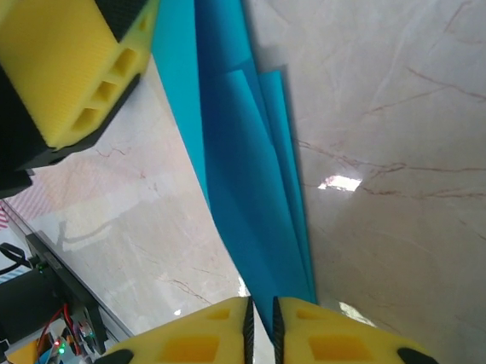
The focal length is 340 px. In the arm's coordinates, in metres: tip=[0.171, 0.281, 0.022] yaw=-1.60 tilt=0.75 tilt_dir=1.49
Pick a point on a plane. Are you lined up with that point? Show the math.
Plane: pixel (245, 169)
Spot straight below the gripper: (286, 293)
Offset right in the picture ≈ -0.016 m
Offset up in the picture ≈ 0.036 m
Picture right, in the arm's axes = (cos(yaw), sin(yaw)) = (cos(-1.60), sin(-1.60)) = (-0.029, -1.000)
Picture up, in the arm's axes = (-sin(yaw), cos(yaw)) = (1.000, -0.029)
Move = offset right × picture right + offset up × picture up = -0.016 × (-0.029, -1.000) + 0.036 × (1.000, -0.029) = (0.036, 0.015) m
New position = tip + move = (0.171, 0.281) + (0.036, 0.015) = (0.207, 0.296) m
Length of the move = √(0.036² + 0.015²) = 0.039 m
Lined up (within 0.02 m)? 0.039 ≥ 0.02, so no
